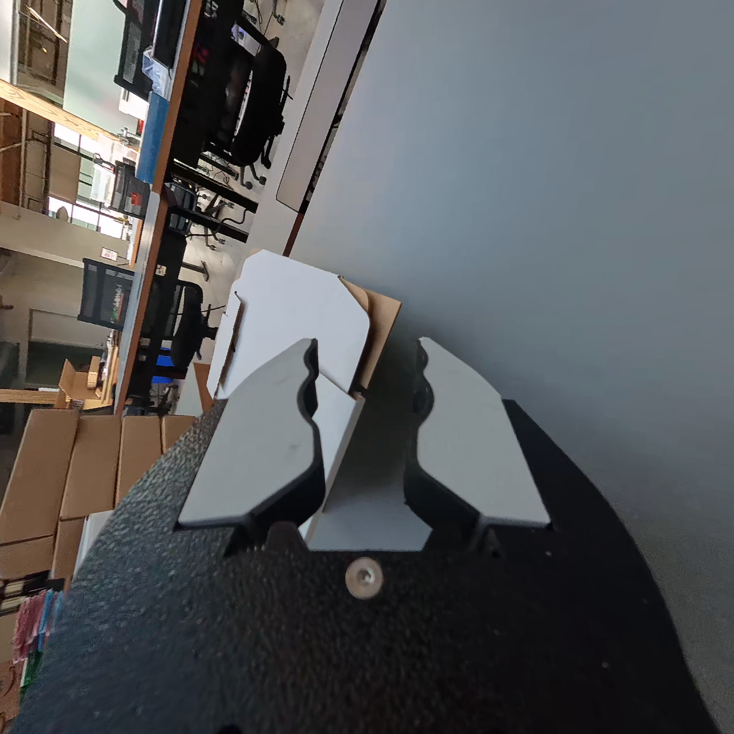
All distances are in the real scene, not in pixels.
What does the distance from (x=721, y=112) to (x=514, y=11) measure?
0.453 feet

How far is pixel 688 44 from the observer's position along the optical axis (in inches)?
4.48

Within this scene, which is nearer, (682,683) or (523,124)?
(682,683)

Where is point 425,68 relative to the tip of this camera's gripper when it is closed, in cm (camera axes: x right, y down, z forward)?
(4.3, -20.6, 8.1)

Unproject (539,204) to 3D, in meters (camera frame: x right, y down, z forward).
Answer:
(0.082, -0.077, 0.147)

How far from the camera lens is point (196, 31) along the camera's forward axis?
110.0cm

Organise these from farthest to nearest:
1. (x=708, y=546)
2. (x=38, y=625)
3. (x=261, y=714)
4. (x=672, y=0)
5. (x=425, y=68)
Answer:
(x=38, y=625) > (x=425, y=68) > (x=672, y=0) > (x=708, y=546) > (x=261, y=714)

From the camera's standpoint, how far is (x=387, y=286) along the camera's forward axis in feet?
0.726

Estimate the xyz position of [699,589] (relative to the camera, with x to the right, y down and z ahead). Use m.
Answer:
(0.100, 0.067, 0.093)

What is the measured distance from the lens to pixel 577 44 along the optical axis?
0.474 ft

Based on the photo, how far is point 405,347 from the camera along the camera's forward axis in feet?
0.654

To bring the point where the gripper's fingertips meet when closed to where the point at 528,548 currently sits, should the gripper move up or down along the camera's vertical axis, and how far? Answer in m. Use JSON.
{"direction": "down", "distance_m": 0.044}

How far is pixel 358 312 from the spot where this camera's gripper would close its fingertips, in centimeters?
2.4

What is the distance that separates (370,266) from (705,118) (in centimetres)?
17.6

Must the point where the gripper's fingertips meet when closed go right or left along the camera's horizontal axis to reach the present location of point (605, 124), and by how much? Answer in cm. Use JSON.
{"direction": "right", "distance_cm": 10.2}

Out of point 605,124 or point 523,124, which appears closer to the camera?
point 605,124

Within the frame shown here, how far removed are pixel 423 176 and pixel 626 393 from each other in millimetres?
180

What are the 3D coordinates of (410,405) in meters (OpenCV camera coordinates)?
(0.027, 0.023, 0.190)

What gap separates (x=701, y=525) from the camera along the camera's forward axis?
0.094m

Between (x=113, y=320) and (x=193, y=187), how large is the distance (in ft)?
6.150

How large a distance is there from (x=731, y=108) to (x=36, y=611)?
4473 millimetres

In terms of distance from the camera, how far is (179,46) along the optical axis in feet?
3.653

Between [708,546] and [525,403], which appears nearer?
[708,546]

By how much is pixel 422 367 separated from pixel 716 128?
0.128m

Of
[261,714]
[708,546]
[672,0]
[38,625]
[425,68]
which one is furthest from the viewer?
[38,625]

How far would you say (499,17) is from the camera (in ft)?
0.591

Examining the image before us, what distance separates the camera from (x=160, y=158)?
1.178 metres
